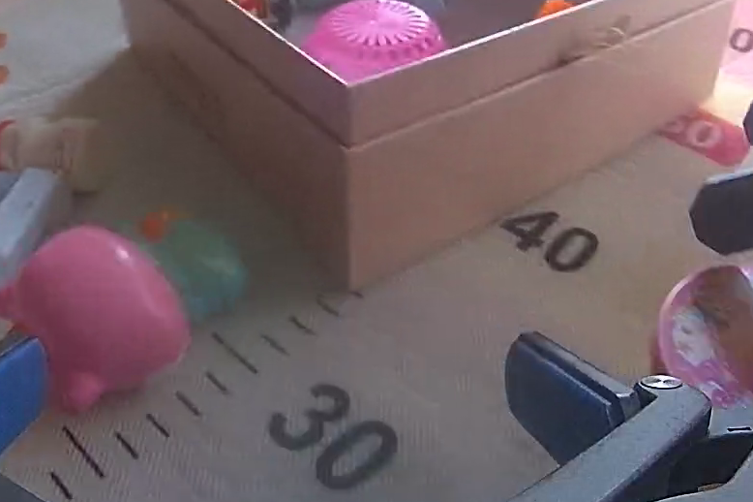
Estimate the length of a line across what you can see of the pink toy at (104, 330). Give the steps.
Actual span ≈ 4.2 cm
Edge pixels: (39, 248), (144, 381)
Span in the image = √((144 − 39)² + (381 − 248)²) = 169 px
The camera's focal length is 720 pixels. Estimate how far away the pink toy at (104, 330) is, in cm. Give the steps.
Depth = focal length × actual span ÷ span in the image = 720 × 4.2 ÷ 169 = 17.9 cm
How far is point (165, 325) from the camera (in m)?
0.171
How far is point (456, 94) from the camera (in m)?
0.192
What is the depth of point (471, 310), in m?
0.201
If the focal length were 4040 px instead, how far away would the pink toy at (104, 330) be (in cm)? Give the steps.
Depth = focal length × actual span ÷ span in the image = 4040 × 4.2 ÷ 169 = 100.4 cm
